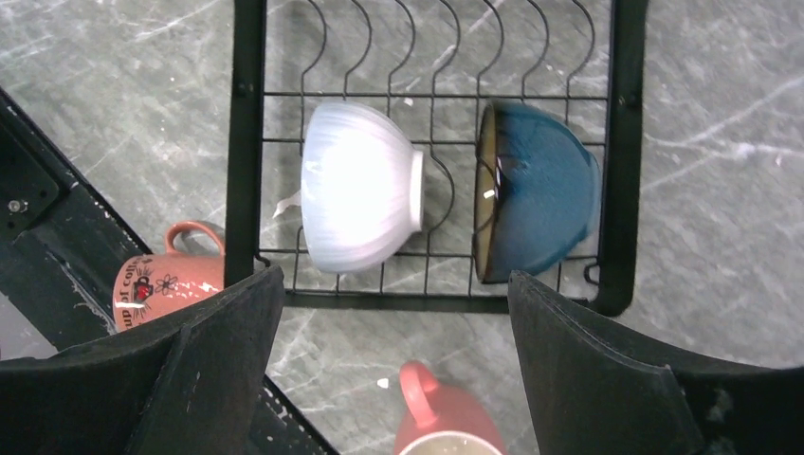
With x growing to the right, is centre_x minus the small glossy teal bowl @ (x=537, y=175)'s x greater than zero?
No

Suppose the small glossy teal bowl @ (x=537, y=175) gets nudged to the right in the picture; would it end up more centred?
No

